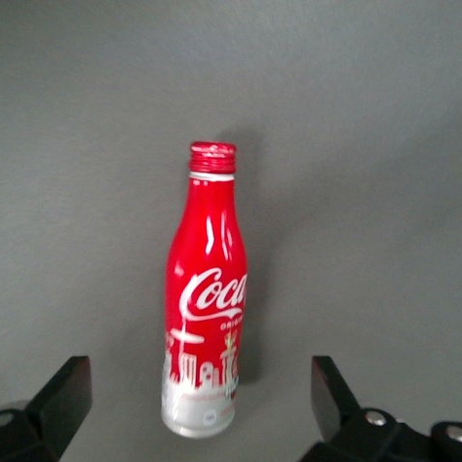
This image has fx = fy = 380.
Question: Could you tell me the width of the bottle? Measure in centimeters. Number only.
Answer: 4.5

